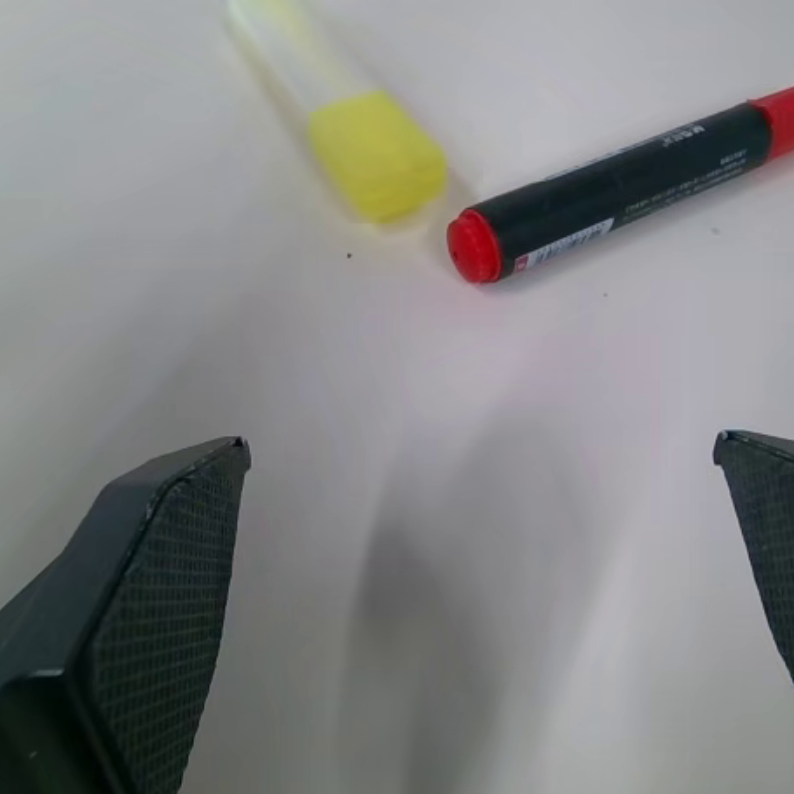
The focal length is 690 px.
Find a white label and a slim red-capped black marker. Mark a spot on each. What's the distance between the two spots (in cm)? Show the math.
White label: pixel (550, 252), depth ≈ 16.3 cm
Slim red-capped black marker: pixel (506, 234), depth ≈ 15.4 cm
Offset in the image plane ≈ 1.2 cm
Depth offset = 16.3 - 15.4 = 0.9 cm
Straight-line distance = sqrt(offset in the image plane^2 + depth offset^2) = sqrt(1.2^2 + 0.9^2) = 1.5 cm
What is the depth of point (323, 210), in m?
0.18
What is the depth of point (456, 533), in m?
0.13
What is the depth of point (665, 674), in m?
0.12
